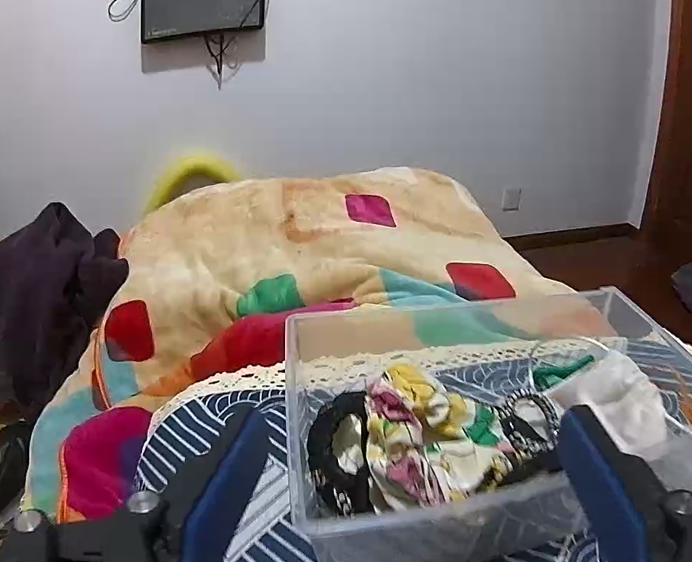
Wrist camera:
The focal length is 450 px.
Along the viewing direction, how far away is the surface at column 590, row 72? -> 163.1 cm from the camera.
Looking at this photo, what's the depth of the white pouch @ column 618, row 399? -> Somewhere near 20.0 cm.
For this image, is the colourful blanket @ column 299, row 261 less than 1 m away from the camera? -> Yes
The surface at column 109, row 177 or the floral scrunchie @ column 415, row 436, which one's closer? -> The floral scrunchie @ column 415, row 436 sits closer.
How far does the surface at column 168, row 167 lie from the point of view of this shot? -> About 142.0 cm from the camera.
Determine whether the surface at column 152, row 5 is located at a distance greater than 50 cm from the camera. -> Yes
